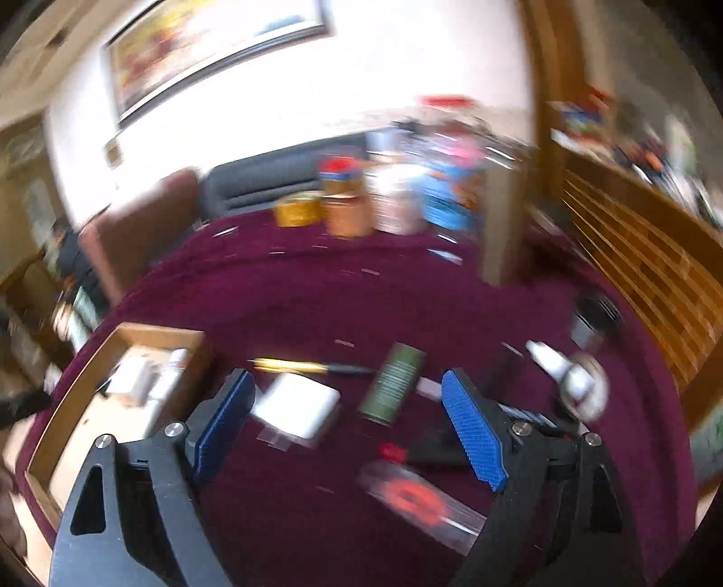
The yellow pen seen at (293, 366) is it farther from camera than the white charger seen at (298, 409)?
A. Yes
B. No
A
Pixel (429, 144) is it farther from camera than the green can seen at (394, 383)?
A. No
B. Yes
B
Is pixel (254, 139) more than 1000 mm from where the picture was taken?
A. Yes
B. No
A
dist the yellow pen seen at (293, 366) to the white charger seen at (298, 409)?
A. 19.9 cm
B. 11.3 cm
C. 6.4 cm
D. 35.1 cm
C
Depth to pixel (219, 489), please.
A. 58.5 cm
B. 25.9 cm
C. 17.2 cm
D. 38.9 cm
C
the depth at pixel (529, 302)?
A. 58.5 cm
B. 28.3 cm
B
